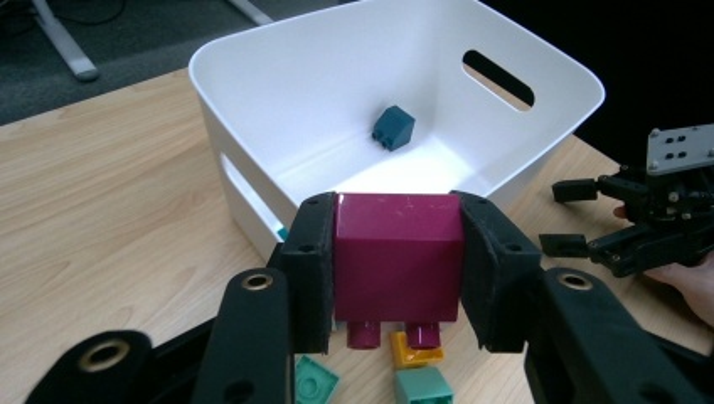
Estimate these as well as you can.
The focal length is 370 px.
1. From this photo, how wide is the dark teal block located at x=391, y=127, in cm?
Approximately 4.2 cm.
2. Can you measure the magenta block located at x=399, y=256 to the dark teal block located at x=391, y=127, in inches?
Approximately 12.2 in.
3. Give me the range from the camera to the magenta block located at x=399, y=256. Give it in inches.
Approximately 3.5 in.
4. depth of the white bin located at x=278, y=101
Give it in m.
Approximately 0.297 m.
